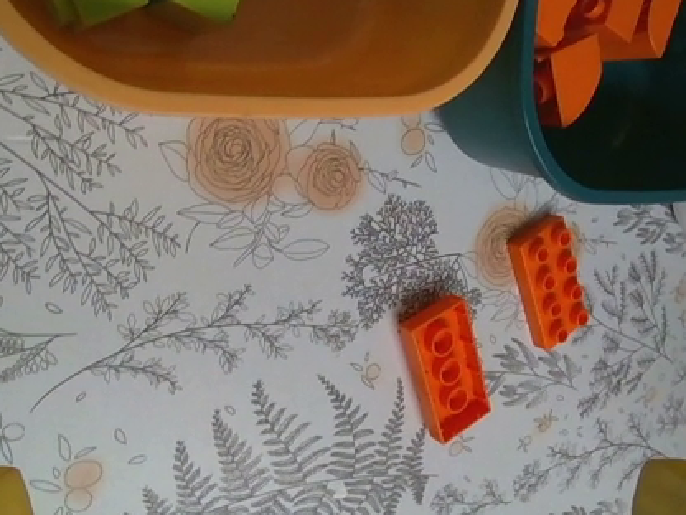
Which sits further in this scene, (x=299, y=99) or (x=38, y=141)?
(x=38, y=141)

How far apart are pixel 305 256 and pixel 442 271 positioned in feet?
0.240

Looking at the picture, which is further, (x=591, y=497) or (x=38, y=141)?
(x=591, y=497)

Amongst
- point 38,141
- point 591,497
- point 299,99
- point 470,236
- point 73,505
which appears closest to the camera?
point 299,99

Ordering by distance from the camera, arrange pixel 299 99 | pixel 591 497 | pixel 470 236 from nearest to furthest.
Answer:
1. pixel 299 99
2. pixel 470 236
3. pixel 591 497

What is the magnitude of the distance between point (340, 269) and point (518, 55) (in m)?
0.108

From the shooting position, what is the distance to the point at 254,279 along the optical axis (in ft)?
0.814

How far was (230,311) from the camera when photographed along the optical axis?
0.805 ft

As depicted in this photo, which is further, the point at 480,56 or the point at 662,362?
the point at 662,362

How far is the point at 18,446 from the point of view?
0.699 ft

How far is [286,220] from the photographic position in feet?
0.822

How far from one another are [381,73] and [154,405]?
145mm

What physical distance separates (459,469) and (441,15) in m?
0.222

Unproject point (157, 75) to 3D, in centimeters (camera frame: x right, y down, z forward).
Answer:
(-6.0, -5.9, 20.4)

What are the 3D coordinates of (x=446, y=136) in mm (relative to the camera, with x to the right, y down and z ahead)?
(45, -53, 284)

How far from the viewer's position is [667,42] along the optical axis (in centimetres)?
32.8

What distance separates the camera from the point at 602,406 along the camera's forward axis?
38.6 cm

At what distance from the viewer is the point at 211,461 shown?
25.4cm

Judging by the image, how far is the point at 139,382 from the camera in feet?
0.760

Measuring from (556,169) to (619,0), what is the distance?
0.101m

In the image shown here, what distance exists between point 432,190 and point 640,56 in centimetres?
12.1

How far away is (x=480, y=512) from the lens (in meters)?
0.346

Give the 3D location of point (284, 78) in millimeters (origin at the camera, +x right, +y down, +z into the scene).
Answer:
(-21, -63, 226)
